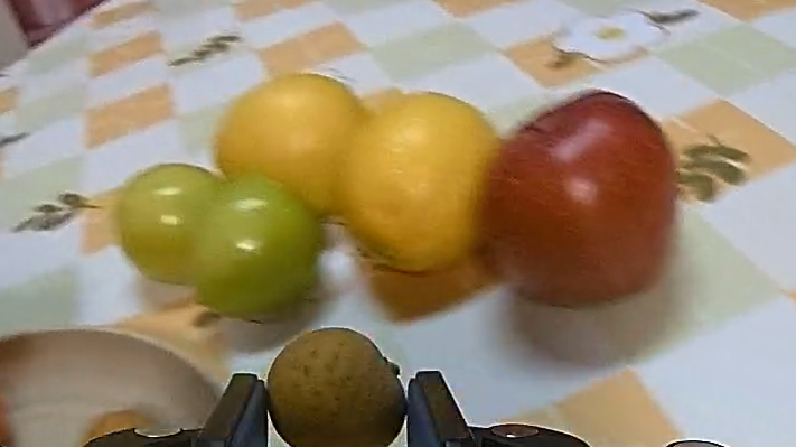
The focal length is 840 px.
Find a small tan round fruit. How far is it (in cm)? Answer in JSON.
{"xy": [334, 388], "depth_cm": 14.6}
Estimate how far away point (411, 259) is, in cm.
26.1
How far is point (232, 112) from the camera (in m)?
0.320
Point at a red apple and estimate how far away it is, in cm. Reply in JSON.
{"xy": [583, 191], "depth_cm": 21.4}
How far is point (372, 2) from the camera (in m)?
0.514
